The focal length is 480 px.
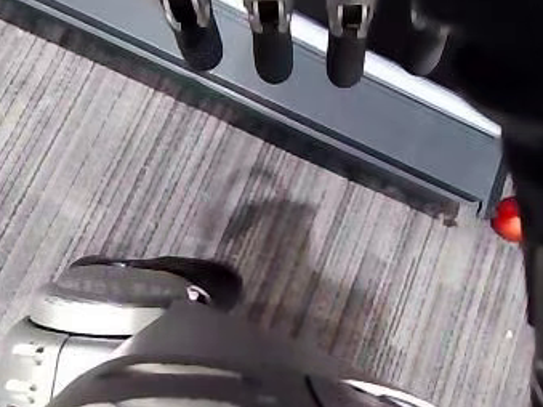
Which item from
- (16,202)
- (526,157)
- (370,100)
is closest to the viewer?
(526,157)

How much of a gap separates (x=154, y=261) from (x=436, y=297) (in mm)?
340

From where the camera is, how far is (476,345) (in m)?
0.587

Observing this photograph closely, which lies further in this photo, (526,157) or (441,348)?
(441,348)

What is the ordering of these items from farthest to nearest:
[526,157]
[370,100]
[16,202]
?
[16,202], [370,100], [526,157]

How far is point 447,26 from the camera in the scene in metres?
0.066

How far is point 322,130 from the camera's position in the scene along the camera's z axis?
0.464 m

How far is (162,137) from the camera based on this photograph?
58.7cm

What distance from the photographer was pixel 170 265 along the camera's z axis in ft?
1.863

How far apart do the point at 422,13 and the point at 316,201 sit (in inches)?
20.75

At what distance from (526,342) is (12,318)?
597 millimetres

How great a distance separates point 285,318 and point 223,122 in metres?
0.244

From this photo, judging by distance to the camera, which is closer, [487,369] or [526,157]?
[526,157]

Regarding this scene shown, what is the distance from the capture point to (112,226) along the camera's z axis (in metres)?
0.571

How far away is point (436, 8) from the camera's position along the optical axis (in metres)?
0.065

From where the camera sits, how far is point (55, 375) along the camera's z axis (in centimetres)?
27.4

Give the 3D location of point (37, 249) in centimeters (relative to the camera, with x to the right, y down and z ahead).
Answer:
(-25.0, 4.9, 56.1)

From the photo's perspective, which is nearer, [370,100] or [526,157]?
[526,157]

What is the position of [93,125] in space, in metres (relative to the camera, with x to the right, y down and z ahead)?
(-0.200, -0.089, 0.582)

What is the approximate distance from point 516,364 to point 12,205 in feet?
2.034

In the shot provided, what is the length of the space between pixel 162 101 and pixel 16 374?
37.7cm

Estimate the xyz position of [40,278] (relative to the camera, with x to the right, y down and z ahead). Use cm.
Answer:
(-24.4, 7.9, 55.8)

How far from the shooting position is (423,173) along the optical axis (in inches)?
18.67
